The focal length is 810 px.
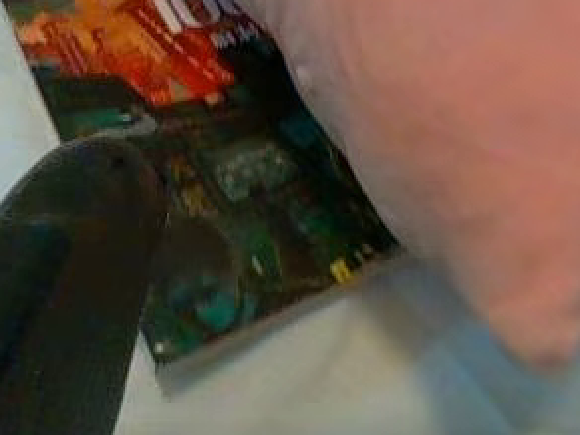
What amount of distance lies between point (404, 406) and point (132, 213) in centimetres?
20.1

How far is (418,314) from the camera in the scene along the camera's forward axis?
28.0cm

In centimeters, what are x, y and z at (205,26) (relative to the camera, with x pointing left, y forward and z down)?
(3.4, 32.6, -7.8)

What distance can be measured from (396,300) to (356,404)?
0.118 ft

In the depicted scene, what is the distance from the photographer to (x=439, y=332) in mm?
280

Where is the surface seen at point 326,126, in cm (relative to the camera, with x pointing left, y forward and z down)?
(-1.1, 23.9, -2.7)

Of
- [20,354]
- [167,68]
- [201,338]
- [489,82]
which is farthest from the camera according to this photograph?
[167,68]

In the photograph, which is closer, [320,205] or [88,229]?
[88,229]

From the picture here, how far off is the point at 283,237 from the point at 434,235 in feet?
0.27

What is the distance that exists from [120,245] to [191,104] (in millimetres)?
221

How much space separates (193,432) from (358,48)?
0.444 feet

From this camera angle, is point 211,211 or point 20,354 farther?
point 211,211

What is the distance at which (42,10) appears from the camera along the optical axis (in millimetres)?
325

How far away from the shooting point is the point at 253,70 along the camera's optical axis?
314mm

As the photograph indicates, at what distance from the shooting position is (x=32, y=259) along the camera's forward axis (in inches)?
2.84

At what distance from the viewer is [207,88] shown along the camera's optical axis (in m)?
0.31

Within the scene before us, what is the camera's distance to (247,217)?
28.2 centimetres

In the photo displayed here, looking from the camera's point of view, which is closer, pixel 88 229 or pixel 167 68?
pixel 88 229

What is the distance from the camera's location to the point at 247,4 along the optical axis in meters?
0.27

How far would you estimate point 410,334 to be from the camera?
10.97 inches

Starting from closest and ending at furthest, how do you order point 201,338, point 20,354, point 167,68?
point 20,354 → point 201,338 → point 167,68

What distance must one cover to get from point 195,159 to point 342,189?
0.177ft

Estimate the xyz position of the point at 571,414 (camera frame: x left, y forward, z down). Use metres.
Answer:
(-0.098, 0.282, 0.068)
